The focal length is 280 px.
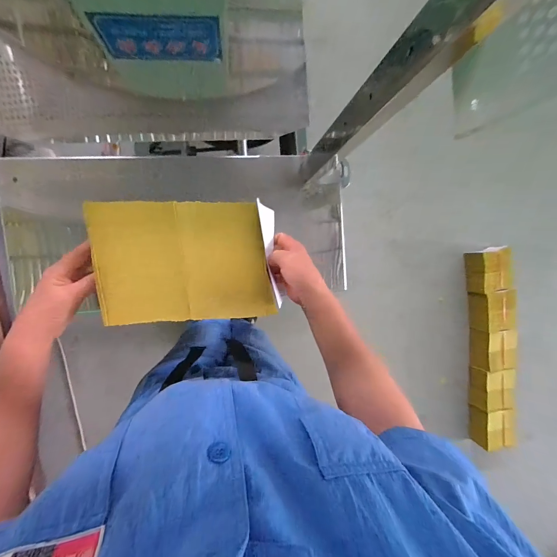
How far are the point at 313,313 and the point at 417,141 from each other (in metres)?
0.98

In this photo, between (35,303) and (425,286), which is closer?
(35,303)

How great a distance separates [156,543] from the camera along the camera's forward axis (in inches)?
6.55

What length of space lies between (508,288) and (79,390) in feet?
6.27

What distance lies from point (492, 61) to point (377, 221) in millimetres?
942

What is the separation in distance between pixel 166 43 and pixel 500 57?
60.3 centimetres

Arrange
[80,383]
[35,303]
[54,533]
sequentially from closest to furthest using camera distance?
[54,533] → [35,303] → [80,383]

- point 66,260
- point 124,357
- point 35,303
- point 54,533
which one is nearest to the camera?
point 54,533

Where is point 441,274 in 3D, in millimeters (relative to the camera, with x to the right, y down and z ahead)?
(798, -21, 1388)

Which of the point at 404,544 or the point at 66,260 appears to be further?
the point at 66,260

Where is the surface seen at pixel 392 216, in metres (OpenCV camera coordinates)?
(0.514, -0.282, 1.284)

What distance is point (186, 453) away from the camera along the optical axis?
0.20 meters

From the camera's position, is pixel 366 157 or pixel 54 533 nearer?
pixel 54 533

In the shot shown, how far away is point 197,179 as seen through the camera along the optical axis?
0.84 metres

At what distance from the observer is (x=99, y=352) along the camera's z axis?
116.6cm

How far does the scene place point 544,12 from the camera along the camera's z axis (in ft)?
1.10

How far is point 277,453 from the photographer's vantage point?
0.22 meters

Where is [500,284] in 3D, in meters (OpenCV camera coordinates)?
(1.034, 0.027, 1.319)

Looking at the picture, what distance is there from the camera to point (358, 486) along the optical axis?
20.3cm

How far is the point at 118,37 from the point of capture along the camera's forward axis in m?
0.56

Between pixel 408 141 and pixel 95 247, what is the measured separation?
113.9cm

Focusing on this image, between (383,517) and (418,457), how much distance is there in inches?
5.15

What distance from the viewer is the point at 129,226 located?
37.3 cm
